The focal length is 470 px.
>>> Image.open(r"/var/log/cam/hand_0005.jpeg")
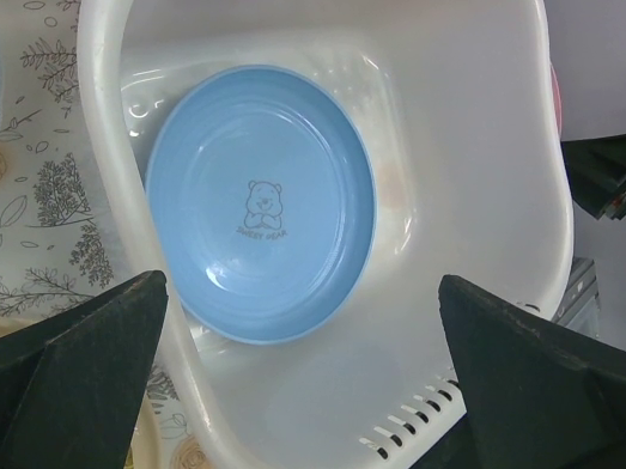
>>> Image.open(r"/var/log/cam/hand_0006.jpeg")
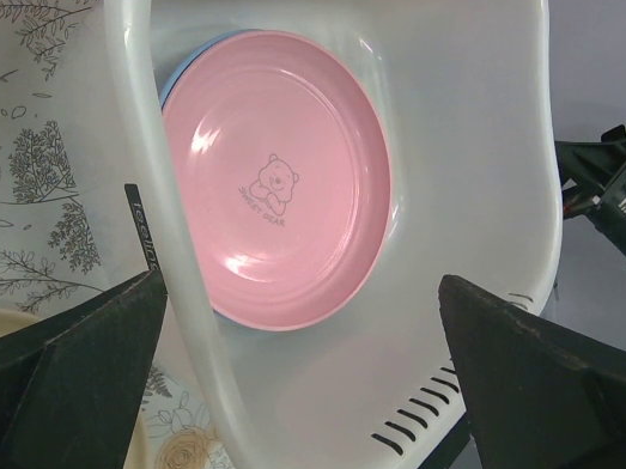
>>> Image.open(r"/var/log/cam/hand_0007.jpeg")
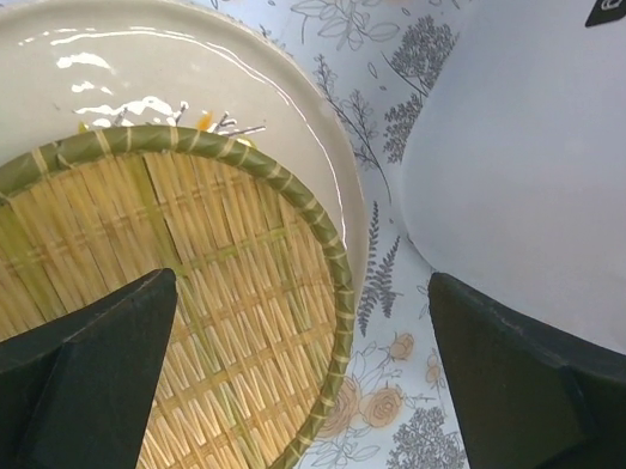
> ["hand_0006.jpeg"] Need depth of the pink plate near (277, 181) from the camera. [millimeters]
334 mm
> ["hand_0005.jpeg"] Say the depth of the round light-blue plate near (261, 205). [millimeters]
353 mm
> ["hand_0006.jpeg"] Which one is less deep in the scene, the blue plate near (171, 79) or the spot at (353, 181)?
The blue plate near (171, 79)
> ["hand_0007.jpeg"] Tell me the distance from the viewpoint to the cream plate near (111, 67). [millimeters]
173 mm
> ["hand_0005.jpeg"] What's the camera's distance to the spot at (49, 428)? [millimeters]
83 mm
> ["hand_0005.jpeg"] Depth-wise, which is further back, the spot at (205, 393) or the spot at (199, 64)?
The spot at (199, 64)
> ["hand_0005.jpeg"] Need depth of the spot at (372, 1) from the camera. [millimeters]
362 mm
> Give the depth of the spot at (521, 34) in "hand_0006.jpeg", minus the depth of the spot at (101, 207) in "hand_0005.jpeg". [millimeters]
65 mm
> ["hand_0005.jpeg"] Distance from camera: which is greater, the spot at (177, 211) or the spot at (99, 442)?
The spot at (177, 211)
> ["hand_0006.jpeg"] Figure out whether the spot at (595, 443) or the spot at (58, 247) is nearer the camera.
The spot at (595, 443)
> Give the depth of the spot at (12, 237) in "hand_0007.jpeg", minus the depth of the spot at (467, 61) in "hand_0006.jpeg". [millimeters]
-231 mm
